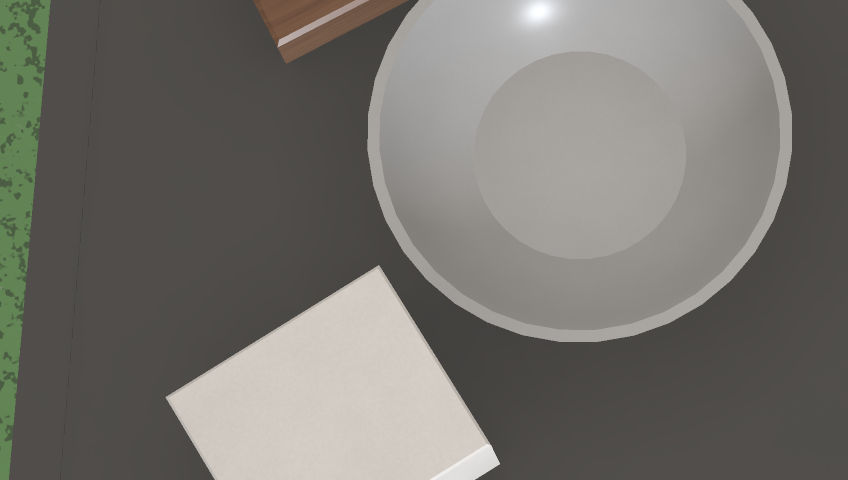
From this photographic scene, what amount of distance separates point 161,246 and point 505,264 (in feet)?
0.301

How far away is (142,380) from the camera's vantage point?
2.155ft

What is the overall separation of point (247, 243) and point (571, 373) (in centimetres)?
9.2

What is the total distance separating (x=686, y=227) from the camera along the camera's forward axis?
0.645 metres

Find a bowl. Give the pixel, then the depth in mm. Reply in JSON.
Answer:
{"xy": [579, 156], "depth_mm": 655}

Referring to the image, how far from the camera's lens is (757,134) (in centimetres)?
63.4

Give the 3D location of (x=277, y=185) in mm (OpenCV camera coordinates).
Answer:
(-39, -14, 663)

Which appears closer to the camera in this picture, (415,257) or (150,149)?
(415,257)

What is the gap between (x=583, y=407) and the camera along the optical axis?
648 millimetres

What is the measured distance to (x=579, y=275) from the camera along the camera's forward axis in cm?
64.6

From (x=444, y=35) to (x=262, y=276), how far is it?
79 millimetres

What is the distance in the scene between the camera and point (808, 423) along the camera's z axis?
64.3 cm

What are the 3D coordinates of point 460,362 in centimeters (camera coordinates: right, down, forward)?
(0.9, 3.2, 65.2)

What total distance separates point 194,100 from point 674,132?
0.417ft

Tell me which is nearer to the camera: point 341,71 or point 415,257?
point 415,257

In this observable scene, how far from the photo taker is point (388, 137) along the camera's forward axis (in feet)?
2.083

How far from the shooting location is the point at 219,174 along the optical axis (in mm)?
665
